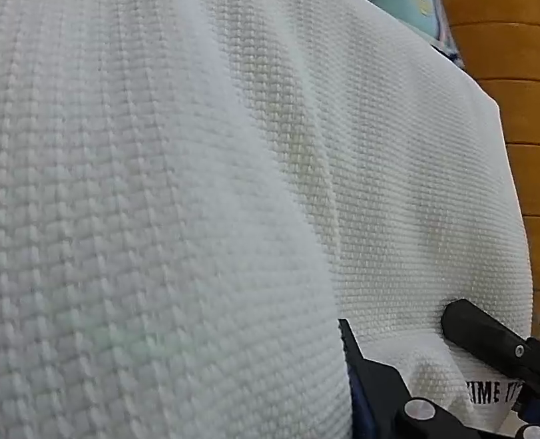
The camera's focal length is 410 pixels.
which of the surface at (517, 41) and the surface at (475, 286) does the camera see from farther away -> surface at (517, 41)
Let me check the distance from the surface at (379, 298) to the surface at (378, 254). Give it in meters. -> 0.017
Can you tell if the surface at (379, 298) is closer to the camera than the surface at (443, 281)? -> yes
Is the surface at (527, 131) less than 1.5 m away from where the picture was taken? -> yes
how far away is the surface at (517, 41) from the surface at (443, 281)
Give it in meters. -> 1.042
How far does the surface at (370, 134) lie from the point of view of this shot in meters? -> 0.151
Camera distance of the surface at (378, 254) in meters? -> 0.149
